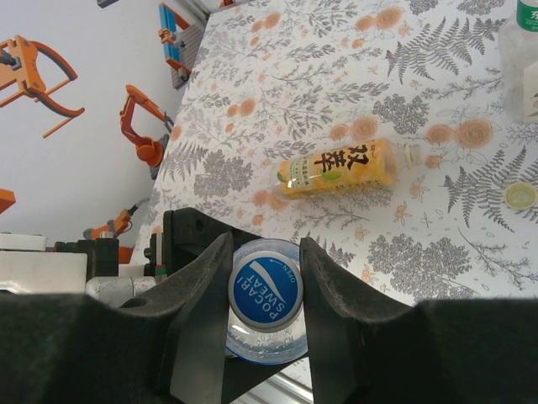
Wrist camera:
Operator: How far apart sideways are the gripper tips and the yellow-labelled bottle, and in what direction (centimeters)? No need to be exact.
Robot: 9 cm to the right
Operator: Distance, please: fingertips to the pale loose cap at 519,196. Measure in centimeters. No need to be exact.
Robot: 36 cm
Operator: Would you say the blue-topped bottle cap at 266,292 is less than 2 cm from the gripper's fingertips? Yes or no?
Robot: No
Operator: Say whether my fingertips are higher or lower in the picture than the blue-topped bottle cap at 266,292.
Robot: Higher
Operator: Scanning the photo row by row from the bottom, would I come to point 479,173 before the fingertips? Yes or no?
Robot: No
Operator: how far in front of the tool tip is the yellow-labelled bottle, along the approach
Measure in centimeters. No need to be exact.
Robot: 24 cm
